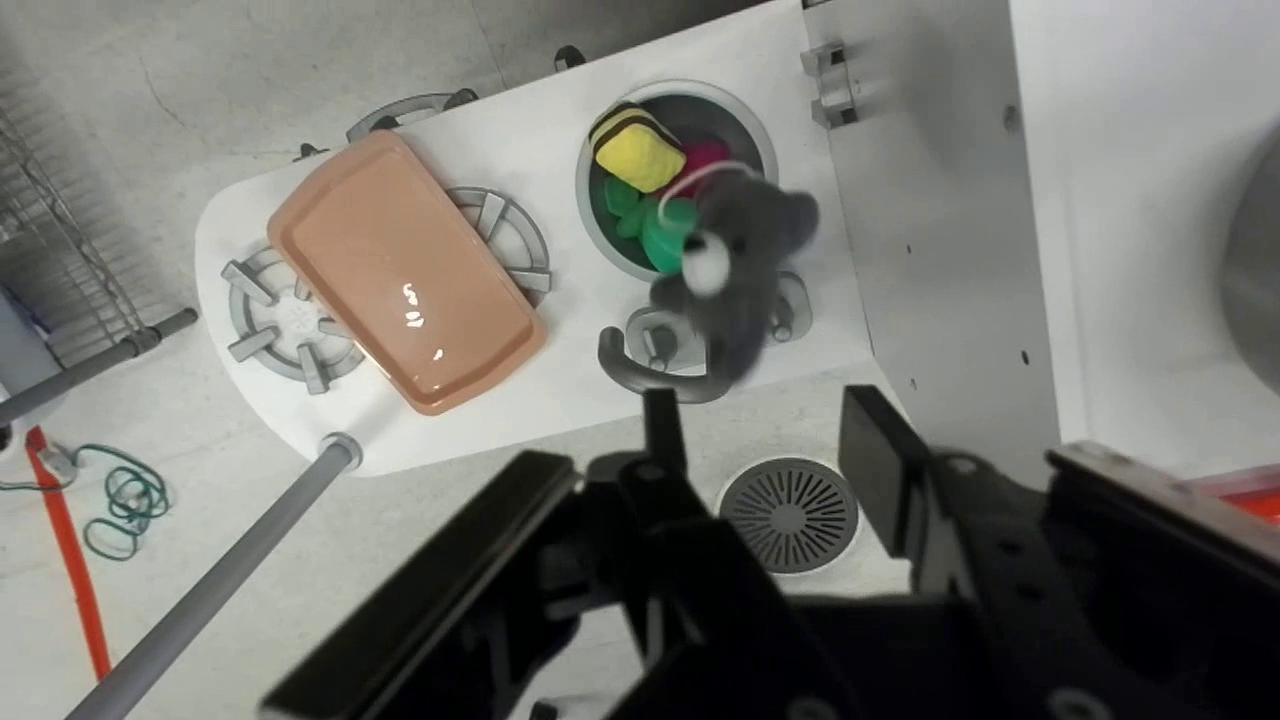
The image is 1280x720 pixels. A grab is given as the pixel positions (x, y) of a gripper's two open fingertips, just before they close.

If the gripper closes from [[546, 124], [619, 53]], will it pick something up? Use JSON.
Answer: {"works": false, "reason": "misses"}

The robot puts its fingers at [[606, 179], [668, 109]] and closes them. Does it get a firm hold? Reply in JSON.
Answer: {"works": true}

